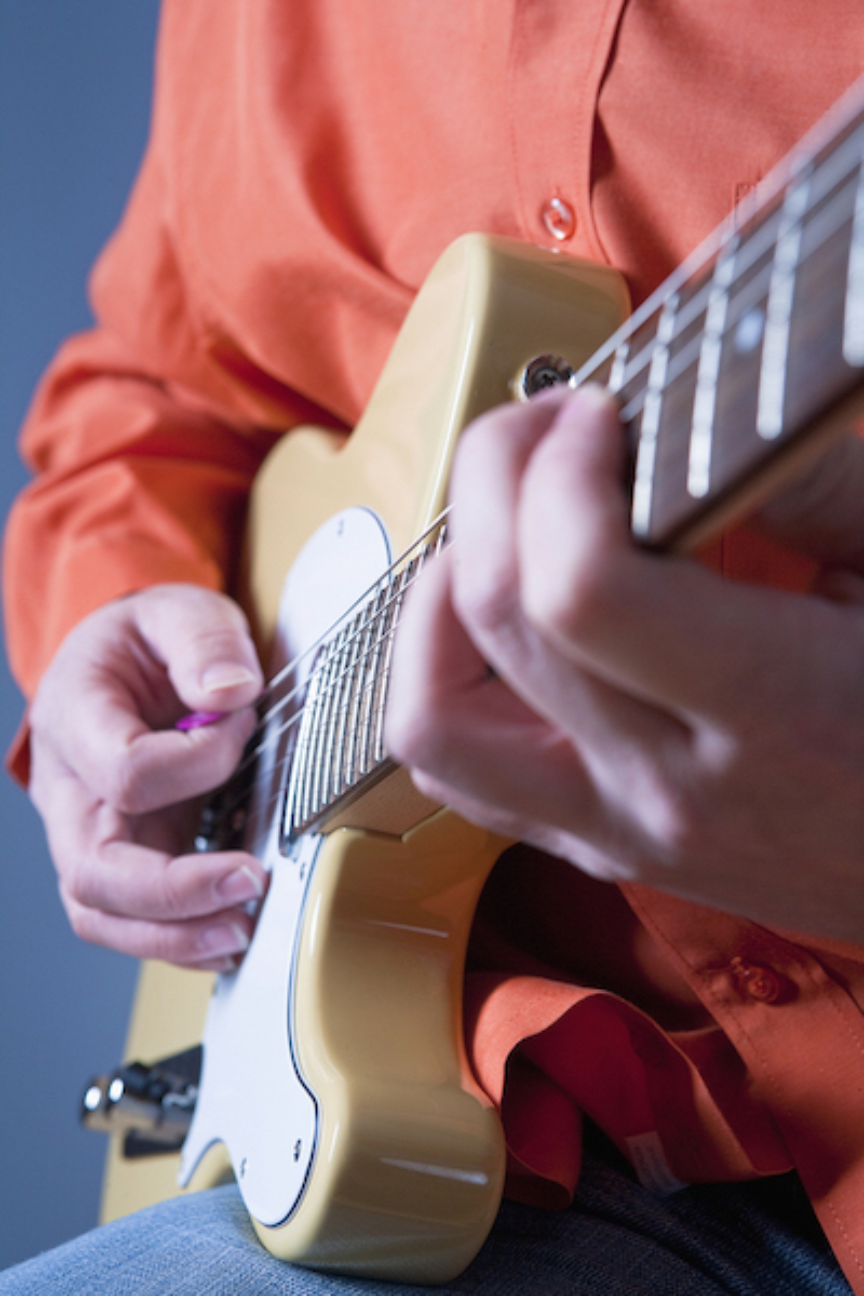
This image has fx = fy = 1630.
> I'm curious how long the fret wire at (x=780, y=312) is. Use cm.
Roughly 4.7 centimeters at its longest.
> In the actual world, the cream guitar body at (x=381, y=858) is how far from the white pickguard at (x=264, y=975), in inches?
roughly 2.2 inches
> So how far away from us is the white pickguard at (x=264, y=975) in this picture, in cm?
The depth is 47.3 centimeters.
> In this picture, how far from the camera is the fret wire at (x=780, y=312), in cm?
That's 28.3 centimeters.
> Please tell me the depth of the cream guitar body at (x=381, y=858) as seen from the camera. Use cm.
44.8 centimeters from the camera.
